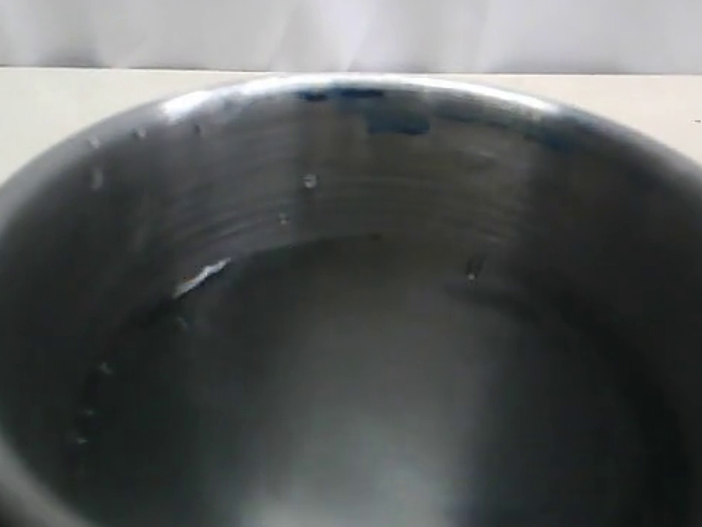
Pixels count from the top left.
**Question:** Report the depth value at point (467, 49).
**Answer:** 407 millimetres

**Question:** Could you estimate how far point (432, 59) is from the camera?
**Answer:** 410 millimetres

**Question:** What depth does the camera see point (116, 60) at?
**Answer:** 400 millimetres

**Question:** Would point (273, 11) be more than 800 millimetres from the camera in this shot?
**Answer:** no

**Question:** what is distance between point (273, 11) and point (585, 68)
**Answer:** 185 millimetres

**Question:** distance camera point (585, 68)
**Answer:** 422 millimetres

